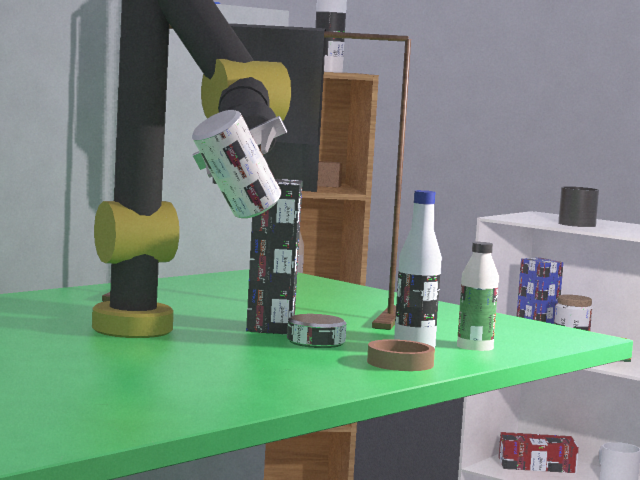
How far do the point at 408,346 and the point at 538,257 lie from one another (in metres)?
1.41

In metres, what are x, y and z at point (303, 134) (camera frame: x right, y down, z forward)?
(-0.026, -0.168, 2.169)

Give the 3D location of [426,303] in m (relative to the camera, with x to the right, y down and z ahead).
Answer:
(0.151, 0.090, 1.928)

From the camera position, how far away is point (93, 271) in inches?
92.69

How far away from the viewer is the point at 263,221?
2006mm

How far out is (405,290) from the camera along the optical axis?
1.93 m

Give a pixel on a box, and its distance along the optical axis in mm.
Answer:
(275, 262), 2012 mm

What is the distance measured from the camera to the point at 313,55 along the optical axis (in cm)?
215.4

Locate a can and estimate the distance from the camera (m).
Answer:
(316, 330), 1.937 m

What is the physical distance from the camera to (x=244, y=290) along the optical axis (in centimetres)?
238.9

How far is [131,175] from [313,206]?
1.69m

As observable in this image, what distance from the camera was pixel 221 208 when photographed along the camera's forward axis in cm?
255.8

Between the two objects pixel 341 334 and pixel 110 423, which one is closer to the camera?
pixel 110 423

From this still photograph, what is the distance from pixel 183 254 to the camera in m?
2.50

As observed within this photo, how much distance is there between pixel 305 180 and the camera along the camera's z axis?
7.209ft

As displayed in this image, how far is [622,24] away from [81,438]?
4.47 metres

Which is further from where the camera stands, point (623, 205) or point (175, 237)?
point (623, 205)

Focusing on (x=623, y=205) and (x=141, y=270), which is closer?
(x=141, y=270)

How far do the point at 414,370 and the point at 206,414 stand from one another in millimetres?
382
